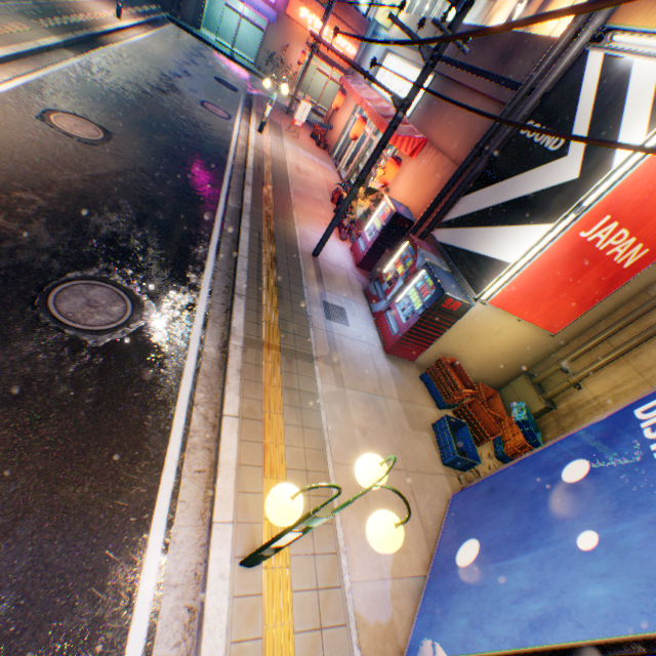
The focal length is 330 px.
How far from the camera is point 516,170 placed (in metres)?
6.84

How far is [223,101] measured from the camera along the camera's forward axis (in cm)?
1605

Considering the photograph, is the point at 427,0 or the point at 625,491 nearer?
the point at 625,491

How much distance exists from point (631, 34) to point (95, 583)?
10952mm

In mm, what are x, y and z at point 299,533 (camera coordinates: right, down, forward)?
(-260, 1897, 3027)

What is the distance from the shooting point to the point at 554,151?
620 centimetres

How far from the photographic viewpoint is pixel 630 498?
3.02 metres

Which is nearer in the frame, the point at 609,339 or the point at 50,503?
the point at 50,503

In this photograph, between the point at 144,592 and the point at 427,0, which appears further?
the point at 427,0

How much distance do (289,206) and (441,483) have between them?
914 cm

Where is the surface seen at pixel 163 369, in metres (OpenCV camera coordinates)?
(-2.47, 0.62, 4.93)

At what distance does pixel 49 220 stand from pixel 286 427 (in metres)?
5.45

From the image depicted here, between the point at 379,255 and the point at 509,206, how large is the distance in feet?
13.2

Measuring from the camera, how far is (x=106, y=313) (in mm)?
5074

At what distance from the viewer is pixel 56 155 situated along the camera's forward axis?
275 inches

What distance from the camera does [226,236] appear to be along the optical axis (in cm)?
819

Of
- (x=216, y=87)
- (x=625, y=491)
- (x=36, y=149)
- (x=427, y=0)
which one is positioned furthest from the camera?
(x=216, y=87)

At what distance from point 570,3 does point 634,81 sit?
17.5 feet

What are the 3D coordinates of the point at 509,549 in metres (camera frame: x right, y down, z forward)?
(2.05, 2.50, 3.69)

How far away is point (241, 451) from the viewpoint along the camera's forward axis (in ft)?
14.7

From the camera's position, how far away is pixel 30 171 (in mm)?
6270

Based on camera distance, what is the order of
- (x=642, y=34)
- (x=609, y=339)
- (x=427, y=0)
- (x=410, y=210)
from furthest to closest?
(x=427, y=0)
(x=410, y=210)
(x=609, y=339)
(x=642, y=34)

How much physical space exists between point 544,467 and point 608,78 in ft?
21.7
